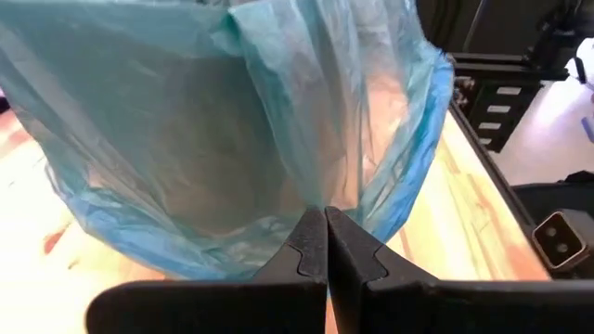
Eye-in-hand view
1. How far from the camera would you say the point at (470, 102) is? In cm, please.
roughly 61.7 centimetres
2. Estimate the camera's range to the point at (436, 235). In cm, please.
roughly 32.9 centimetres
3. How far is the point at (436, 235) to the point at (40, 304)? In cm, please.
roughly 38.5 centimetres
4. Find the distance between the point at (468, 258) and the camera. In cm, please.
roughly 30.8 centimetres
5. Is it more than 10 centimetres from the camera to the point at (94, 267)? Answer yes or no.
yes
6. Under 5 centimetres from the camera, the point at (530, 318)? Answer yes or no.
yes
